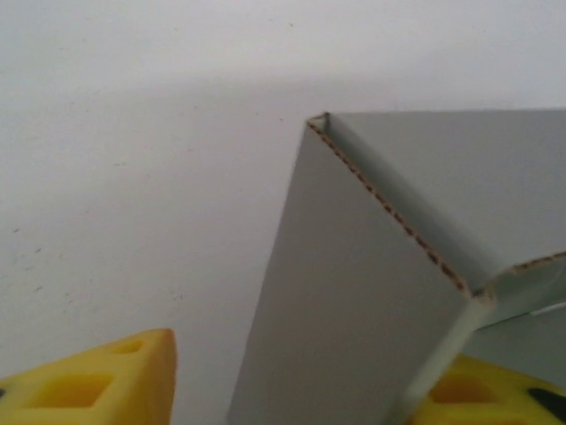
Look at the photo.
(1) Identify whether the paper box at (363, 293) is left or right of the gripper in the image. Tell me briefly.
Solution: Right for the paper box at (363, 293).
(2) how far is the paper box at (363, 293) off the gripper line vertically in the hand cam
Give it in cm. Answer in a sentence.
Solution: The paper box at (363, 293) is 3.4 cm up.
